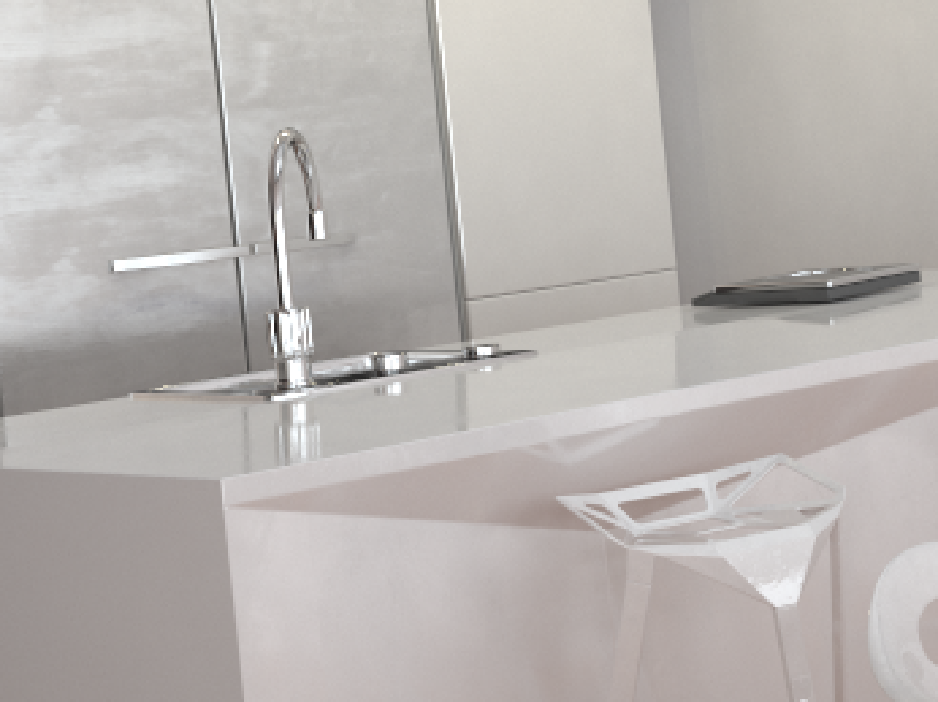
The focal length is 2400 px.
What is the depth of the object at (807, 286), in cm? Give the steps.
Endpoints: (694, 302), (921, 274)
Physical span ≈ 43.1 cm
Span in the image = √((921 - 694)² + (302 - 274)²) = 229 px
Depth = focal length · physical span / span in the image = 2400 · 43.1 / 229 = 451.7 cm
